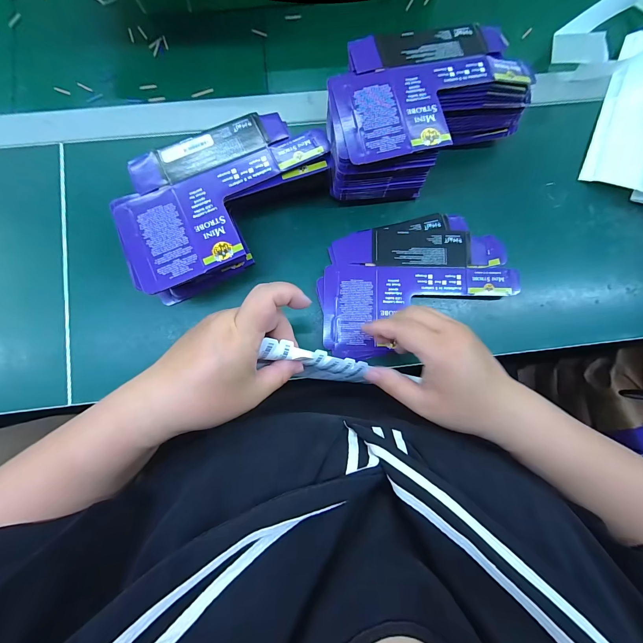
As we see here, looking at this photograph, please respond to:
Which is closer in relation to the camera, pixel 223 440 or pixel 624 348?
pixel 223 440

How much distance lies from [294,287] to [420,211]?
0.222 meters

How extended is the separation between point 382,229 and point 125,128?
1.086ft

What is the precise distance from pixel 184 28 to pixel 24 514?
524mm

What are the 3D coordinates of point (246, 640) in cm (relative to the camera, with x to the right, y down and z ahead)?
(-3.1, 13.4, 12.8)

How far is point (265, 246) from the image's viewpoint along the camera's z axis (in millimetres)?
349

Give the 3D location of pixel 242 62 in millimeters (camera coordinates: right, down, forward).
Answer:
(-99, -323, 379)

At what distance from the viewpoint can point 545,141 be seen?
1.273ft

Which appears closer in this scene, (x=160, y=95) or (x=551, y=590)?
(x=551, y=590)

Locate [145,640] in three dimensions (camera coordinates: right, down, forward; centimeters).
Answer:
(-7.4, 13.4, 12.8)

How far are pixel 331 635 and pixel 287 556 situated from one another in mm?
36

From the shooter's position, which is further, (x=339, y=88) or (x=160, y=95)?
(x=160, y=95)

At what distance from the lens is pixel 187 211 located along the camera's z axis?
28.5 centimetres

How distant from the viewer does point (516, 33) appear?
39.6cm

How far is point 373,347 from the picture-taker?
12.81 inches

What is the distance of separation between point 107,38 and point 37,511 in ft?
1.681

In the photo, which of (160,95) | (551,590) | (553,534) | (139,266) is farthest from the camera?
(160,95)

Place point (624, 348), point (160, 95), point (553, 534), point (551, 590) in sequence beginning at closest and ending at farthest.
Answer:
point (551, 590) < point (553, 534) < point (160, 95) < point (624, 348)

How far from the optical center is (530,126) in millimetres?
396

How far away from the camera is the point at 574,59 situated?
14.18 inches

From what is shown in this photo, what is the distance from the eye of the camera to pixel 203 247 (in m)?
0.279

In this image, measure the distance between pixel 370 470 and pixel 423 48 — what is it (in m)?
0.391

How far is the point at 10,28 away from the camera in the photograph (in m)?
0.373
